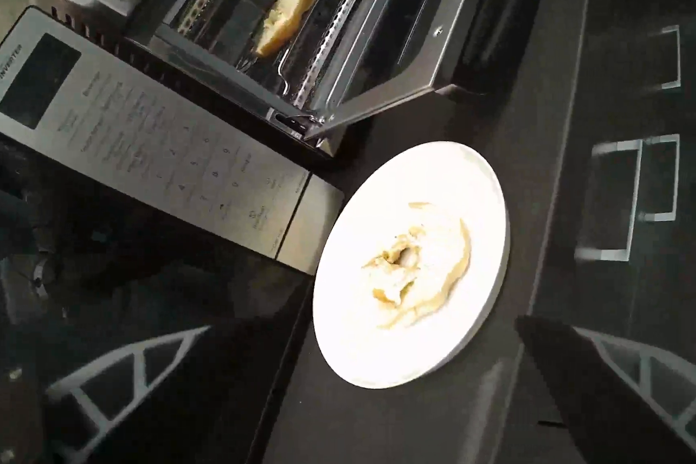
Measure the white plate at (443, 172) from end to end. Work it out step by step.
Real span: about 17.7 cm
Edges: (356, 384), (469, 148)
Span in the image = sqrt((469 - 356)^2 + (384 - 148)^2) = 262 px
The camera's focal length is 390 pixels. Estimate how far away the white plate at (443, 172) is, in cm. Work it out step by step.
Distance = focal length * real span / span in the image = 390 * 17.7 / 262 = 26.3 cm
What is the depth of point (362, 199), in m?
0.34
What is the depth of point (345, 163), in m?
0.42
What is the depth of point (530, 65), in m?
0.29
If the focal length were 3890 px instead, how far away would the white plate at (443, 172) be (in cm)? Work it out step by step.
Distance = focal length * real span / span in the image = 3890 * 17.7 / 262 = 262.8 cm
